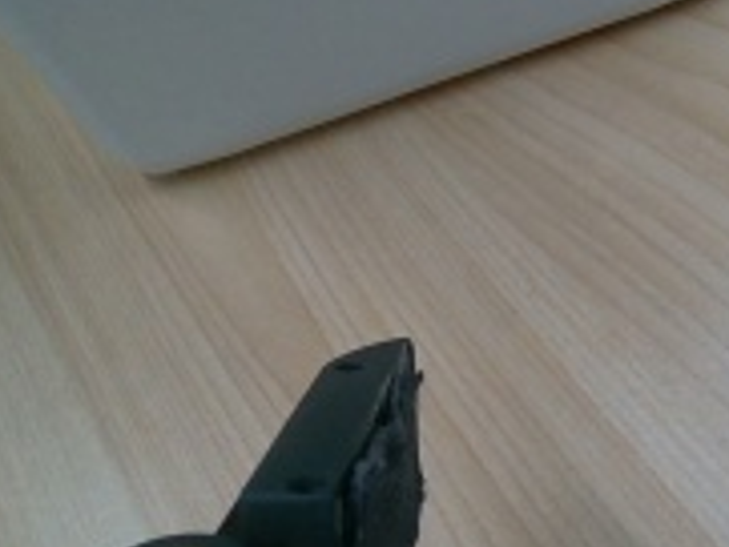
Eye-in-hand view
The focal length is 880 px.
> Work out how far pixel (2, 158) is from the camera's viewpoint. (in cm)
24 cm.
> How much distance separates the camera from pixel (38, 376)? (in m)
0.19 m.
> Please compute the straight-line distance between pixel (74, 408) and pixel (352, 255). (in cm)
6 cm.
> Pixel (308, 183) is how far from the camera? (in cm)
20 cm.
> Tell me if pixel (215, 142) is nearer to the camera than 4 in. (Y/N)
N.
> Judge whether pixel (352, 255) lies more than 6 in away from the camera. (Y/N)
Y.
